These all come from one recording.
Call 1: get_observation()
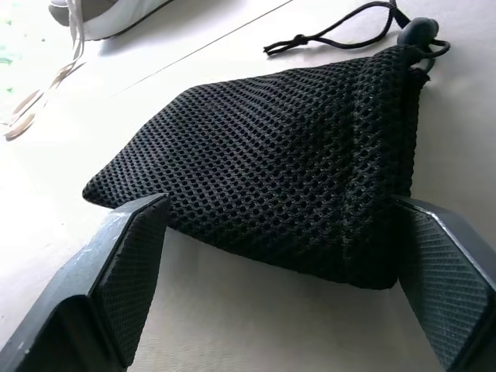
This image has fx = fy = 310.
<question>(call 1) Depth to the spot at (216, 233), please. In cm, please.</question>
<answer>10.9 centimeters</answer>
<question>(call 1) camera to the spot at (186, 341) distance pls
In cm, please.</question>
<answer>11.1 centimeters</answer>
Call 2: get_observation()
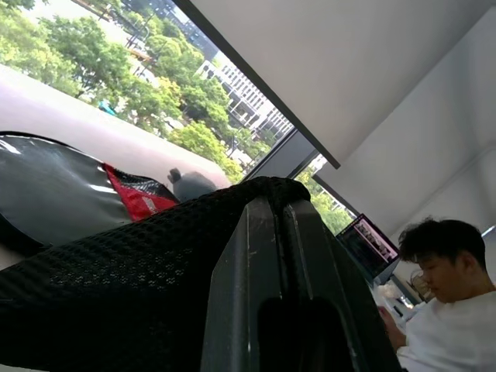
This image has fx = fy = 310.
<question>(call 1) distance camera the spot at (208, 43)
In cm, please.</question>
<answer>26.2 centimeters</answer>
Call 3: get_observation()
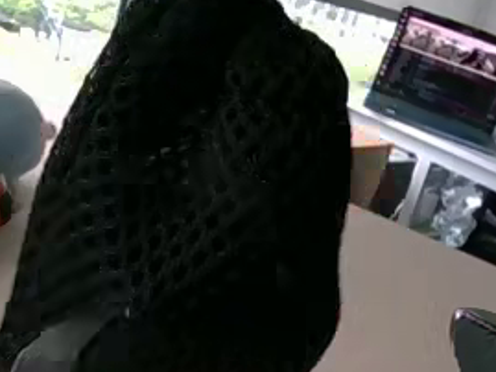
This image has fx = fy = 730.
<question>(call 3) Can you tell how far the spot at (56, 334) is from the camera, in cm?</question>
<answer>8.3 centimeters</answer>
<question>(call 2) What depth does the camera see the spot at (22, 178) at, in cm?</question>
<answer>28.3 centimeters</answer>
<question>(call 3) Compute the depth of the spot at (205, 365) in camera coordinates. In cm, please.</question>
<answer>11.9 centimeters</answer>
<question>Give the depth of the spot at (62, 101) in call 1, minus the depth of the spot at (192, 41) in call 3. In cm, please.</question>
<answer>24.3 centimeters</answer>
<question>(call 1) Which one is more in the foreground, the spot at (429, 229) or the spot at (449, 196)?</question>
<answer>the spot at (429, 229)</answer>
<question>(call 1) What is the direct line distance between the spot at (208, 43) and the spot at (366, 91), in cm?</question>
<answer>19.5 centimeters</answer>
